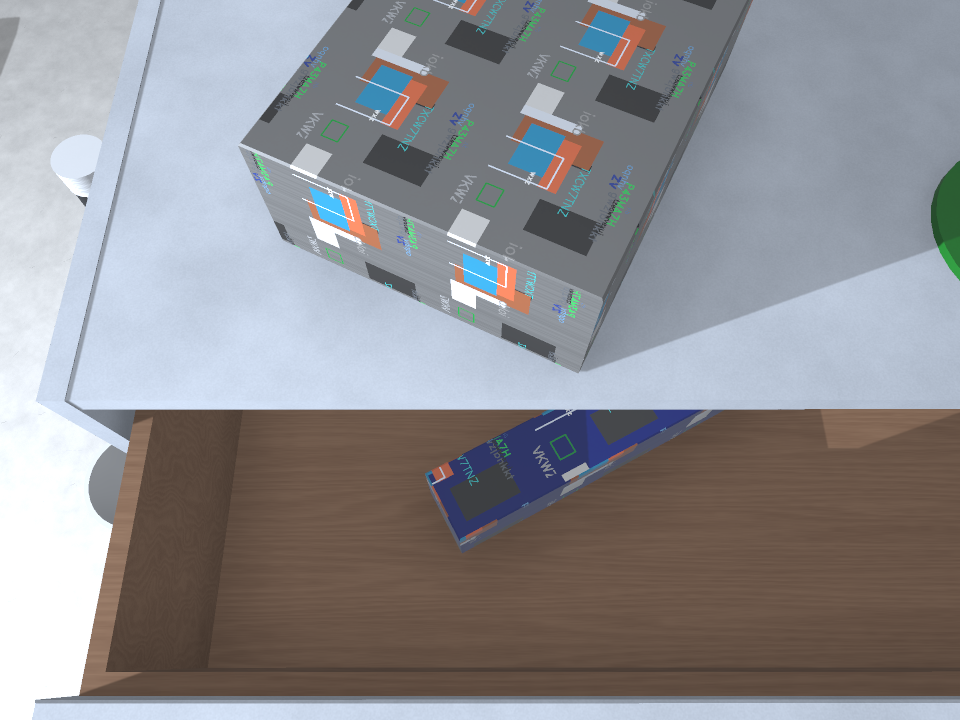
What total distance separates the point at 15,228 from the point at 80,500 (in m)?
0.74

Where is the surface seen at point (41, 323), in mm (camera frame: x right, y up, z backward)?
(-1025, 85, -1653)

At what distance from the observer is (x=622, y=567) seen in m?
0.38

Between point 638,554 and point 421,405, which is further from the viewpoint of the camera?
point 638,554

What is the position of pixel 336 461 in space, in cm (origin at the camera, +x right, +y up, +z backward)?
(-8.1, -5.7, -39.7)

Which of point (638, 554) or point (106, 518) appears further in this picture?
point (106, 518)

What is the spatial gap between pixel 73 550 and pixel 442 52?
1.54 metres

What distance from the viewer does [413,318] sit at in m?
0.27

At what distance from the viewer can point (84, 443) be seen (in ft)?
5.06

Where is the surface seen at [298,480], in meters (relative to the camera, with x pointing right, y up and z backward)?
(-0.101, -0.067, -0.393)

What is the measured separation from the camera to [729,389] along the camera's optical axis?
26.1 centimetres

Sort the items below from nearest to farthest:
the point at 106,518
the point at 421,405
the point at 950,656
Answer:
1. the point at 421,405
2. the point at 950,656
3. the point at 106,518

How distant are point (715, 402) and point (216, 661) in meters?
0.28

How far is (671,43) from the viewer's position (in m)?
0.25

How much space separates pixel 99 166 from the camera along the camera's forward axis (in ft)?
0.98

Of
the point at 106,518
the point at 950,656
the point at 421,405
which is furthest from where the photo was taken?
the point at 106,518

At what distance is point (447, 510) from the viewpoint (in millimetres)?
342

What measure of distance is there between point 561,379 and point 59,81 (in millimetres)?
2190

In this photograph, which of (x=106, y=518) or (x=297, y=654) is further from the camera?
(x=106, y=518)

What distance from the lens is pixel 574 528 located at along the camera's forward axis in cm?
38.3

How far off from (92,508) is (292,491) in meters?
0.15

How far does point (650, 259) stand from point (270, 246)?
15.3 centimetres

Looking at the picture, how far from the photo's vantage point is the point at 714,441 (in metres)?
0.40
